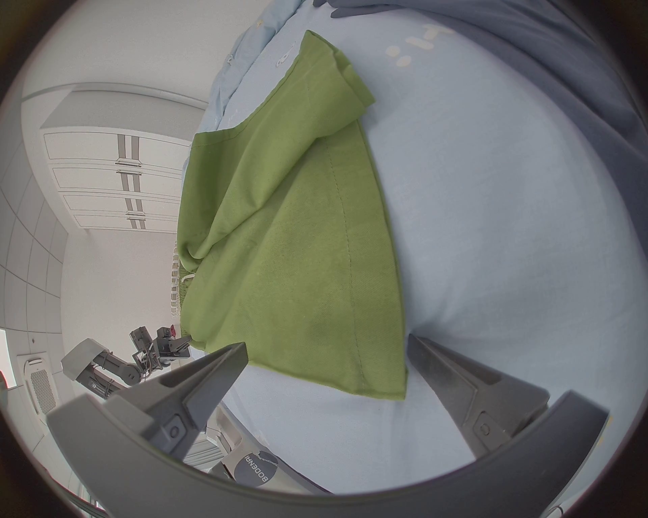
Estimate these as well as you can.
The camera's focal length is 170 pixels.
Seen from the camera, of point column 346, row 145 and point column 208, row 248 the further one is point column 208, row 248.
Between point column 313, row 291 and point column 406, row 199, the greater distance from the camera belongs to point column 313, row 291.
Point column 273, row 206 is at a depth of 12.8 centimetres.
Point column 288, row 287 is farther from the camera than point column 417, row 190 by 4.6 centimetres.
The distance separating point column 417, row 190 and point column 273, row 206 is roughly 10.0 centimetres.
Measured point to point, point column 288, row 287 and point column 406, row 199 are 8.6 centimetres apart.
